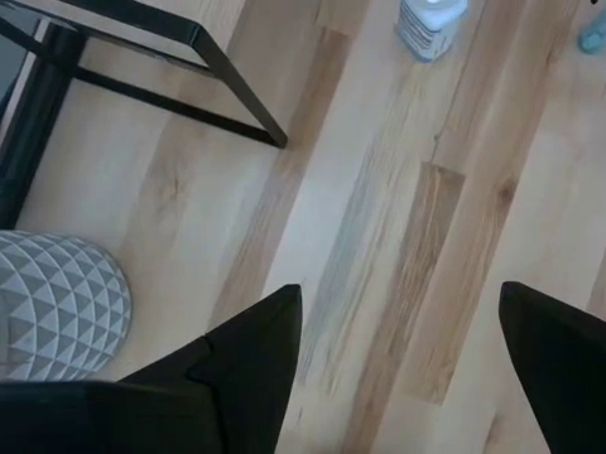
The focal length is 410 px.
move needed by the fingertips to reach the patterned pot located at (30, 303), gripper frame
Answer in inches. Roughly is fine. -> left by 8 inches, down by 3 inches and forward by 5 inches
